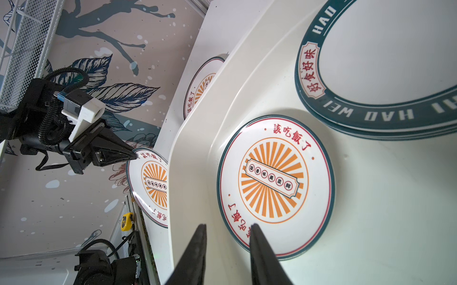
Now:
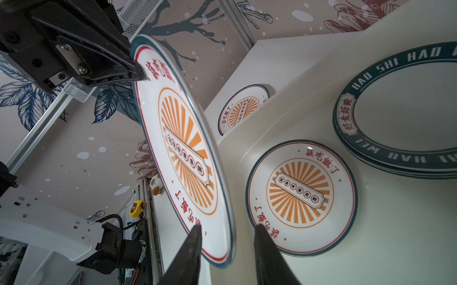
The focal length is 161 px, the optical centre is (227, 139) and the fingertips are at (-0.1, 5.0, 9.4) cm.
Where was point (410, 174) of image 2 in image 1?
[395, 138]
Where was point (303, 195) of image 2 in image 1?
[276, 183]
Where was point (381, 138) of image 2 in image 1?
[355, 94]
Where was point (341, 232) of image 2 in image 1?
[321, 222]
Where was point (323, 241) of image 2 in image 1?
[303, 236]
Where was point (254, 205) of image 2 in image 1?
[228, 203]
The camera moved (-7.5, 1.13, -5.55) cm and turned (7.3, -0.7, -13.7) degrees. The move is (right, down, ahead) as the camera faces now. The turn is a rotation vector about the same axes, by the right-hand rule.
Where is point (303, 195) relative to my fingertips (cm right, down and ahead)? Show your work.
In image 1: (276, 183)
Lens distortion: small
Without the rotation = (276, 183) rotated by (-7.3, 0.7, 13.7) degrees = (266, 217)
Shift in x = 266 - 303 = -37 px
Pixels from centre = 266 - 227 = 39 px
Depth = (focal length * move right - pixels from centre * move ahead) / shift = (161 * (-7.5) - 39 * (-5.55)) / (-37) = (-1207.5 - (-216.45)) / (-37) = -991.05 / (-37) = 26.8 cm
Right of the camera ≈ 12.7 cm
Down from the camera ≈ 8.8 cm
Offset = (right, down, depth) - fingertips = (12.7, 8.8, 26.8) - (-0.1, 5.0, 9.4) = (12.8, 3.8, 17.4) cm
Between the fingers? no
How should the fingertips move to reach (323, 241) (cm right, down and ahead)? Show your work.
In image 1: (303, 236)
Lens distortion: small
Without the rotation = (303, 236) rotated by (-7.3, 0.7, 13.7) degrees = (283, 285)
Shift in y = 285 - 241 = 44 px
Pixels from centre = 285 - 139 = 146 px
Depth = (focal length * move down - pixels from centre * move ahead) / shift = (161 * 1.13 - 146 * (-5.55)) / 44 = (181.93 - (-810.3)) / 44 = 992.23 / 44 = 22.6 cm
Right of the camera ≈ 13.6 cm
Down from the camera ≈ 13.4 cm
Offset = (right, down, depth) - fingertips = (13.6, 13.4, 22.6) - (-0.1, 5.0, 9.4) = (13.7, 8.4, 13.2) cm
Between the fingers? no
